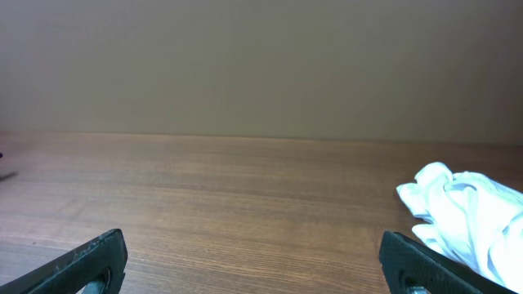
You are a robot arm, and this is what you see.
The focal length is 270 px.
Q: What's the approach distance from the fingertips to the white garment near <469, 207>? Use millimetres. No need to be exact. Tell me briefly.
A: About 154 mm along the axis.
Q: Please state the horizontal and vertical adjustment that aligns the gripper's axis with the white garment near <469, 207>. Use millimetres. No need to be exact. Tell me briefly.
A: It's 221 mm right and 103 mm down.
